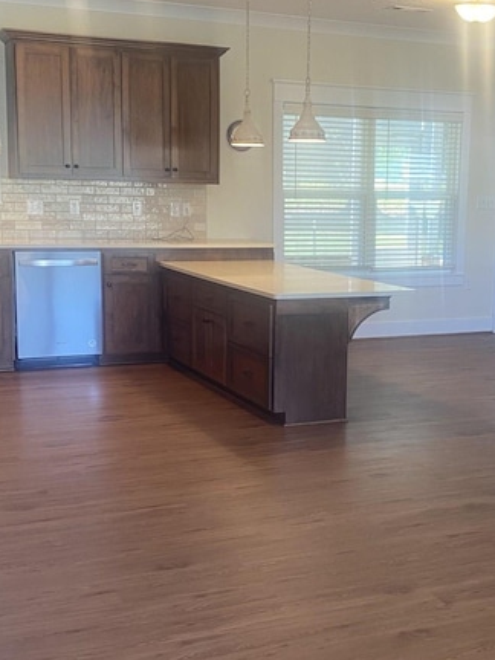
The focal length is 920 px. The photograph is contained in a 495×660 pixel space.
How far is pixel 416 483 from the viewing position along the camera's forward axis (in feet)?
14.0

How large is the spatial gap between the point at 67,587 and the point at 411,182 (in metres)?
6.12

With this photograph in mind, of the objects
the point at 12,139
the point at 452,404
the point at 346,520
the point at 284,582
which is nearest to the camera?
the point at 284,582

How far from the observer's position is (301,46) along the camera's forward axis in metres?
7.92

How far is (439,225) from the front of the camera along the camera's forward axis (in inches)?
339

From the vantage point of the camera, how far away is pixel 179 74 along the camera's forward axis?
24.0 ft

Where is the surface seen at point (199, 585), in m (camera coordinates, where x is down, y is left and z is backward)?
(0.90, 0.17, -3.19)

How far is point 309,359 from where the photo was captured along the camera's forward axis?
17.1 feet

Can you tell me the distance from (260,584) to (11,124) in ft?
16.1

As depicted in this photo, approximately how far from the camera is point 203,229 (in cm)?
783

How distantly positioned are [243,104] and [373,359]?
242 cm

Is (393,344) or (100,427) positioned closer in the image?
(100,427)

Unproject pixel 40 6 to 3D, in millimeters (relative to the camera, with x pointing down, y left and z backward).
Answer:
(-2452, 1563, -7169)

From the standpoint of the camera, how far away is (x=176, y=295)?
6854 mm

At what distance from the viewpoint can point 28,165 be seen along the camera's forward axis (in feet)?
23.0

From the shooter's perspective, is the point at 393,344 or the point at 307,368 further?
the point at 393,344

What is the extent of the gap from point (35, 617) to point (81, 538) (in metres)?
0.67

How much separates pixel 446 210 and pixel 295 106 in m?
1.78

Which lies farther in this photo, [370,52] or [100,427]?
[370,52]

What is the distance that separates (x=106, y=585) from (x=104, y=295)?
4004 mm

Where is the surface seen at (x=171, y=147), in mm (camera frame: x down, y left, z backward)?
(-1443, 591, -7363)

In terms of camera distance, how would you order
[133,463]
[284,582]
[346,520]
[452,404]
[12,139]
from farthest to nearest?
[12,139], [452,404], [133,463], [346,520], [284,582]

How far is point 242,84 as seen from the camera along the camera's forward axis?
25.5ft
